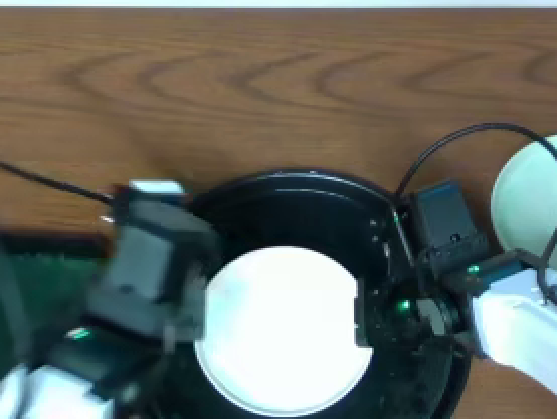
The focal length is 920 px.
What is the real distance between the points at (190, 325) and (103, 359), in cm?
18.5
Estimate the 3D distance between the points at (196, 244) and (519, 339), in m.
0.230
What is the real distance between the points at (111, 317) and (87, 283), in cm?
12.8
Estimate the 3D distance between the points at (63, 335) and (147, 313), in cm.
6.0
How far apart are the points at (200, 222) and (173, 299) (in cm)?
5.6
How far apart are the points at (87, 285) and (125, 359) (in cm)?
18.0
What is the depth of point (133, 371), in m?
0.576
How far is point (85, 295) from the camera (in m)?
0.738
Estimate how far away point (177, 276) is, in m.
0.627
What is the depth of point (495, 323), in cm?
64.8
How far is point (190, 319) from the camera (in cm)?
74.6
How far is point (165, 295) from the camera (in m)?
0.628
